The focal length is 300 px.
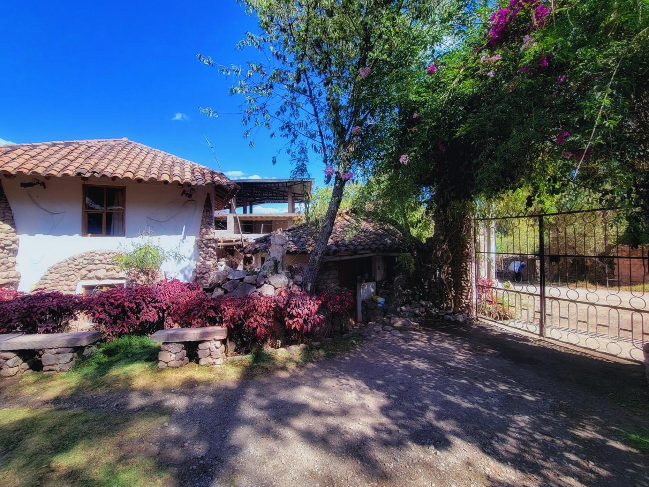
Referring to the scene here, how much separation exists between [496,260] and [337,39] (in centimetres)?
794

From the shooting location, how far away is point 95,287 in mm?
7583

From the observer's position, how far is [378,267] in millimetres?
10384

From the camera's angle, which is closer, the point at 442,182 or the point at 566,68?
the point at 566,68

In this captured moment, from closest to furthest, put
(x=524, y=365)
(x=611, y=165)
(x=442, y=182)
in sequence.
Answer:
(x=611, y=165) → (x=524, y=365) → (x=442, y=182)

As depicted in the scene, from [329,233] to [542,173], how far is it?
12.6 feet

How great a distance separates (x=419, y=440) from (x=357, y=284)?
6.69m

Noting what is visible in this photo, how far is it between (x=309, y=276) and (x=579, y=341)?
5390 mm

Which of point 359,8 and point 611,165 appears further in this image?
point 359,8

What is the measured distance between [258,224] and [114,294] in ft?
58.3

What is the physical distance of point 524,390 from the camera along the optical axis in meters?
4.03

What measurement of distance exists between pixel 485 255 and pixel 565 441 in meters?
8.28

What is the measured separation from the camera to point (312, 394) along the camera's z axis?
3.95 m

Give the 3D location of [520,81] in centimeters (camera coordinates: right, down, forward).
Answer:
(252, -209, 391)

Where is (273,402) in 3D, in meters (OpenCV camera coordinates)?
(-0.64, 1.98, 3.73)

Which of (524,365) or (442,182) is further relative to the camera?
(442,182)

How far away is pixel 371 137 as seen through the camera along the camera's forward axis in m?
6.09

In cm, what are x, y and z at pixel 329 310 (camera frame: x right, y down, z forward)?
(9, 136, 606)

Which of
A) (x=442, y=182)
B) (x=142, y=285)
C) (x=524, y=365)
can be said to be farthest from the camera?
(x=442, y=182)

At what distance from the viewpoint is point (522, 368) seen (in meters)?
4.78

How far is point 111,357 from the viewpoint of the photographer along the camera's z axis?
4.97 metres

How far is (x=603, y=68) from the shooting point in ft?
10.6

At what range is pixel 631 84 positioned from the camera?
119 inches
